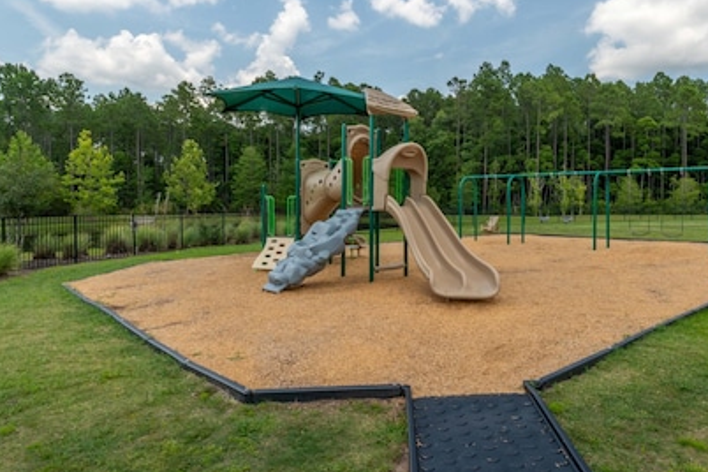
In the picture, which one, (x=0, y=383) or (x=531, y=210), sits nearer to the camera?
(x=0, y=383)

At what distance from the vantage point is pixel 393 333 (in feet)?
17.5

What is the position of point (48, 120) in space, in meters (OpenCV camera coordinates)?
(-28.63, -11.21, 50.00)

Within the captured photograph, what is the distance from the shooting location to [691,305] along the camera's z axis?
19.6 feet

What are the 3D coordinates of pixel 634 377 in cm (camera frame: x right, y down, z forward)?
(228, 115, 380)

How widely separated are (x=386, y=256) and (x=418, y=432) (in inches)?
368

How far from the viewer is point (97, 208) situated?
3693cm

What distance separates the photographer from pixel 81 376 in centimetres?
455

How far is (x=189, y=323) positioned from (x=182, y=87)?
163ft

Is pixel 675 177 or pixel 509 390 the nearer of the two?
pixel 509 390

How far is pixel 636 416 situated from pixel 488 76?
4926 cm

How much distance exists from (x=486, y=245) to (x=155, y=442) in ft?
40.7

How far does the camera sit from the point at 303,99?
1011 cm

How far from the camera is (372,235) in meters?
8.29

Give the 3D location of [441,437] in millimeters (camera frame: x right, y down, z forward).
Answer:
(548, 1217, 3037)

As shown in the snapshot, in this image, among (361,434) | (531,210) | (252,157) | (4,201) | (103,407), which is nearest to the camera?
(361,434)

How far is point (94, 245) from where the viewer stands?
598 inches

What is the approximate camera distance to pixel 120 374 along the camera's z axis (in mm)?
4538

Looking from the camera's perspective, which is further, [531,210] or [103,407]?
[531,210]

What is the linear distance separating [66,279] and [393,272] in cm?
616

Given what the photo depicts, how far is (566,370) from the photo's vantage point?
12.8 ft

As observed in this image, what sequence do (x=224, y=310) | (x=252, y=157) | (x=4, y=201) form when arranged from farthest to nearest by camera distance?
(x=252, y=157)
(x=4, y=201)
(x=224, y=310)

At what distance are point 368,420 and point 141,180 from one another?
50.6 m
